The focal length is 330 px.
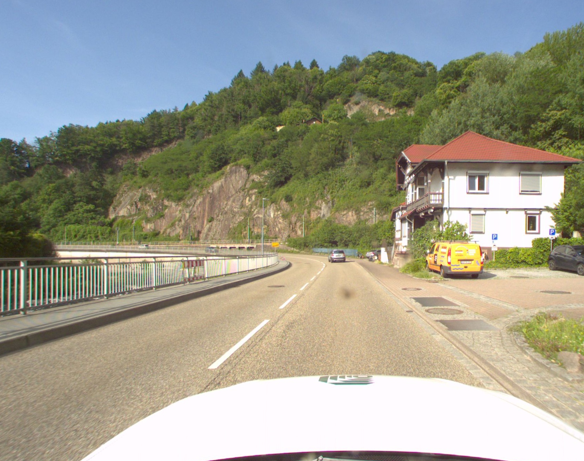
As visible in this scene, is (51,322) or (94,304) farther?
(94,304)

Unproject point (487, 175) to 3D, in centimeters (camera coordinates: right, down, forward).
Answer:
(1403, -391, 2194)

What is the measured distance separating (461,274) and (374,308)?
9140 mm

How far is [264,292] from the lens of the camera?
43.3 ft

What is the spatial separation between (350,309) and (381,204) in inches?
2701

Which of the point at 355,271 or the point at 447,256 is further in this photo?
the point at 355,271

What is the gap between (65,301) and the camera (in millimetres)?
8904

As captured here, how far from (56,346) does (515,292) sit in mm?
12325

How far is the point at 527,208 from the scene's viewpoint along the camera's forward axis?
21423 mm

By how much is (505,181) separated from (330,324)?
21.3 metres

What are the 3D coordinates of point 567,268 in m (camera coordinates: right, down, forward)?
(15.59, 2.05, 16.42)

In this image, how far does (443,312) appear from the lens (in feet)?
24.5

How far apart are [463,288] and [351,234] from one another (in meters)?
50.5

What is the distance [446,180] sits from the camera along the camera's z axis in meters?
22.3

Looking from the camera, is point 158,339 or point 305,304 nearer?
point 158,339

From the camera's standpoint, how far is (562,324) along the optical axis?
4.89 meters

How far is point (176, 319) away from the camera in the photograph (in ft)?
27.5

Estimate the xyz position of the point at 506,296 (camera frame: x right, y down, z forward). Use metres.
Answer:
(6.91, 2.07, 9.54)

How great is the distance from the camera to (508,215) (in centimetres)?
2171

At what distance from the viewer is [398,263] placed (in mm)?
24275

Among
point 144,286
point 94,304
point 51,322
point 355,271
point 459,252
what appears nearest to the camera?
point 51,322

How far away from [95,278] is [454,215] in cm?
2115

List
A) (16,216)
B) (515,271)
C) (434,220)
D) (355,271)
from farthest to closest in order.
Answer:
(16,216) → (355,271) → (434,220) → (515,271)
